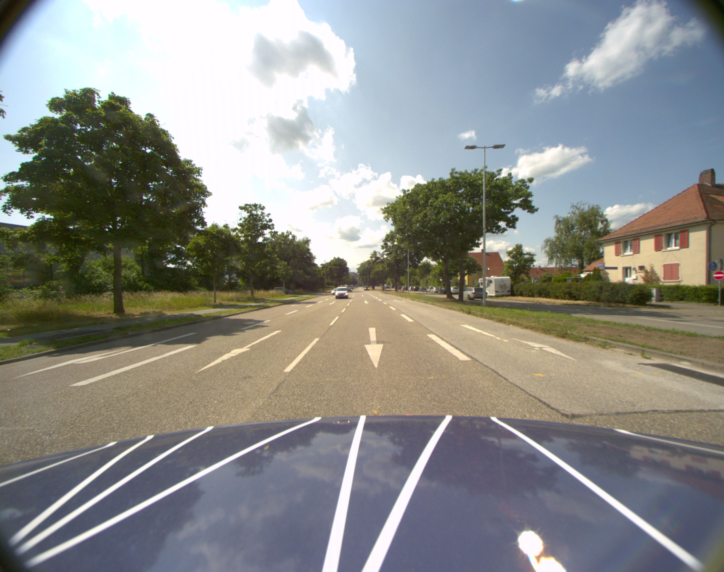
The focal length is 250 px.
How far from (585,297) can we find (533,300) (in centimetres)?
495

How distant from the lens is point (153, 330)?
10612 millimetres

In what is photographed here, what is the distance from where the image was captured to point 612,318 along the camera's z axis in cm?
1247

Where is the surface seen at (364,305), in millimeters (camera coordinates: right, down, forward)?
(92, 1465, 21686)

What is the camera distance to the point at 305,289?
238 feet

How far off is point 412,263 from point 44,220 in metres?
51.0

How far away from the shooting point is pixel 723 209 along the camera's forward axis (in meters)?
20.4

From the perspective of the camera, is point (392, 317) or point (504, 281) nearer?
point (392, 317)

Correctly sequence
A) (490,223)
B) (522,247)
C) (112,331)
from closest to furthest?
(112,331) → (490,223) → (522,247)

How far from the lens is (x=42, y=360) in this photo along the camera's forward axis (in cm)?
666

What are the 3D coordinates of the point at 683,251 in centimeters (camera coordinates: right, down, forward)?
(2638, -309, 2096)

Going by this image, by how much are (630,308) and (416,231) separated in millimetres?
15697

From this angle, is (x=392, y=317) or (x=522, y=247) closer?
(x=392, y=317)

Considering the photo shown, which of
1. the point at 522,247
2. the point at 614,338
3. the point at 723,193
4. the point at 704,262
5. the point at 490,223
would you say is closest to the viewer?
the point at 614,338

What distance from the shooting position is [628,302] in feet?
59.7

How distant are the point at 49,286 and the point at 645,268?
55.8 m

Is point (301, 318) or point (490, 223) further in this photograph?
point (490, 223)

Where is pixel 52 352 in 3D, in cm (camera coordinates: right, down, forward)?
(-862, 176, 706)

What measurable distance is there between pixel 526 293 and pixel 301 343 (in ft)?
102

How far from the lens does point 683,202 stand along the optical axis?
75.2 ft

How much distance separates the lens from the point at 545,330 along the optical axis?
317 inches

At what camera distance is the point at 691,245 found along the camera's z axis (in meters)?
20.5

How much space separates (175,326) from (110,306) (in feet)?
32.8
